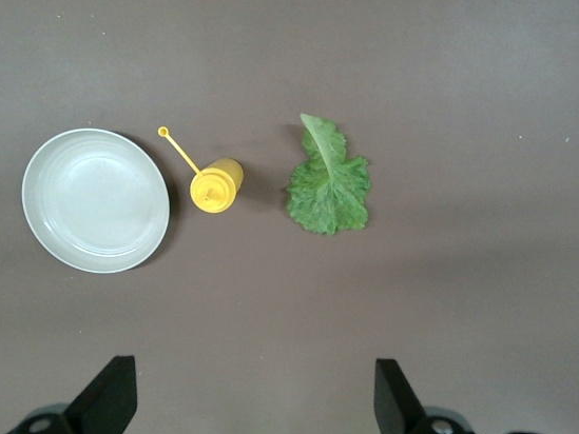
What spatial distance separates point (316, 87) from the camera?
1.763ft

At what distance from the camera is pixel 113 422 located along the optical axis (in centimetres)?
12.9

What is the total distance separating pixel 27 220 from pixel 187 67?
0.978 ft

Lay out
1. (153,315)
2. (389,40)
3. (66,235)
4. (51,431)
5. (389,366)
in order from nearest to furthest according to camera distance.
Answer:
(51,431)
(389,366)
(389,40)
(66,235)
(153,315)

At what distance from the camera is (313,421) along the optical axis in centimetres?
65.1

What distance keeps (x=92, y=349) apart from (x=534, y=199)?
0.687 metres

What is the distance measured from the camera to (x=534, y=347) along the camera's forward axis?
62.3 centimetres

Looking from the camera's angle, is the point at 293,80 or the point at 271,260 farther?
the point at 271,260

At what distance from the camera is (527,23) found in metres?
0.521

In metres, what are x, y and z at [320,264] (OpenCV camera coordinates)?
(0.044, 0.069, 0.592)

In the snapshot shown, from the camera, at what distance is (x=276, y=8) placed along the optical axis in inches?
20.27

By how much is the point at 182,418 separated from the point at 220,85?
51.6 centimetres

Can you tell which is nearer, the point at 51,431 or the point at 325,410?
the point at 51,431

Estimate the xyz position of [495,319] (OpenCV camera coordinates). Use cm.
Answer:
(30.9, 15.5, 61.2)

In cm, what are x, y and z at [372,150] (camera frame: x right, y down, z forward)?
(11.3, -9.1, 55.6)

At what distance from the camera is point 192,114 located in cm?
54.3

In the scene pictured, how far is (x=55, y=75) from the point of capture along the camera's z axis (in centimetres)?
53.1

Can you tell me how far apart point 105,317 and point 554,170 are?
67.9 centimetres

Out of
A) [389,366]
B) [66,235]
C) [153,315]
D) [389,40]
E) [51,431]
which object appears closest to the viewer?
[51,431]

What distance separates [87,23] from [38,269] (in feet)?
1.149

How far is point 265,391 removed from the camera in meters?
0.637

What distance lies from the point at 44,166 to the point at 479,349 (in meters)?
0.680

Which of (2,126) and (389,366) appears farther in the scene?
(2,126)
